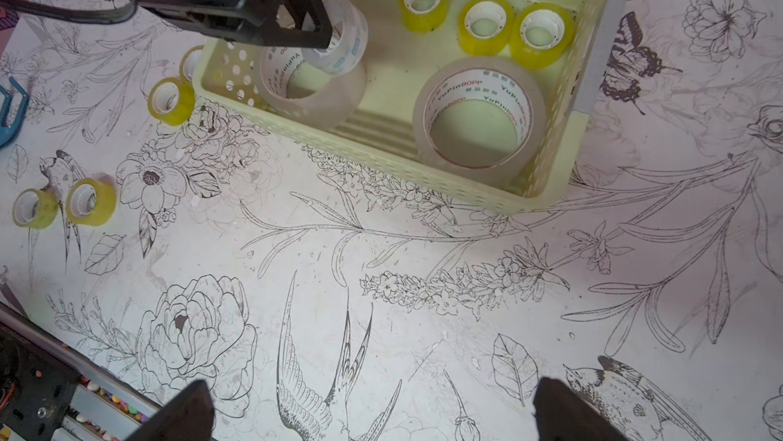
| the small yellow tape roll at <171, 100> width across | 0.053 m |
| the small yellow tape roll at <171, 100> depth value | 0.389 m |
